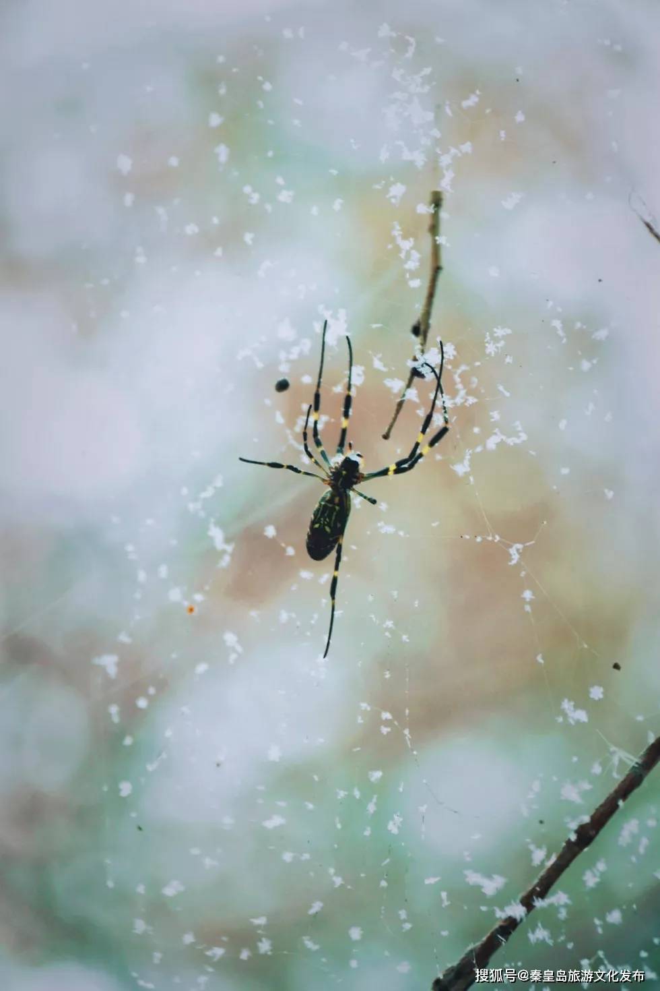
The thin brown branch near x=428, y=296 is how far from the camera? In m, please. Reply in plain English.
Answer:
Maybe 0.164 metres.
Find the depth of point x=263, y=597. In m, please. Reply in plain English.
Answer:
0.165 metres, roughly.
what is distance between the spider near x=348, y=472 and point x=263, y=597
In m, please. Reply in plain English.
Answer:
About 0.028 metres apart.
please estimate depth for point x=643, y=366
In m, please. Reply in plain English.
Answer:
Looks like 0.166 metres.
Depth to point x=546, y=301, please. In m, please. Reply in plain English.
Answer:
The camera is 0.165 metres from point x=546, y=301.
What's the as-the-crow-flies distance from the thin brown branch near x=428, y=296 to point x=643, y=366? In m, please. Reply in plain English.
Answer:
Close to 0.041 metres.
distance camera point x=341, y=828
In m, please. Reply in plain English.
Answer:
That's 0.165 metres.
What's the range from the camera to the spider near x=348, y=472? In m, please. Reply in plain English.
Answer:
The depth is 0.161 metres.
